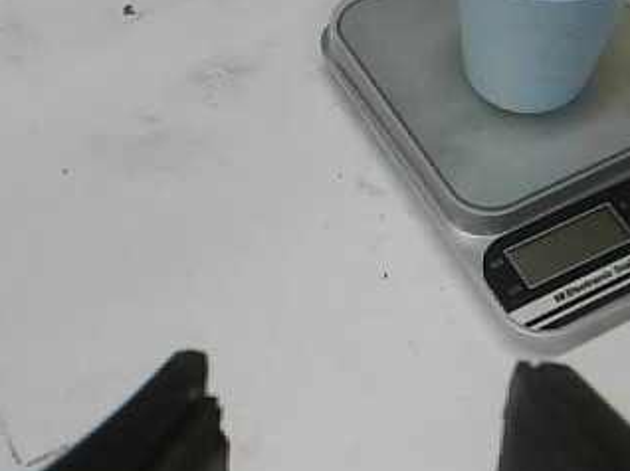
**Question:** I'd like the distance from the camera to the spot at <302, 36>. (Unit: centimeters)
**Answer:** Somewhere near 51.5 cm.

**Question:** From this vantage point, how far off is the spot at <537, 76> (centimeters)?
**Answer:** 39.9 cm or so.

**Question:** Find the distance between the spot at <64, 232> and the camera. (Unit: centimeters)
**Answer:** Roughly 45.5 cm from the viewpoint.

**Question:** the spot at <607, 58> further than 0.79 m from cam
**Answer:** no

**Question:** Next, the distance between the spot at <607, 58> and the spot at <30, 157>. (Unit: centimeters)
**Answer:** The distance is about 28.0 cm.

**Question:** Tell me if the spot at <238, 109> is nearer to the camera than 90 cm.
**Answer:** yes

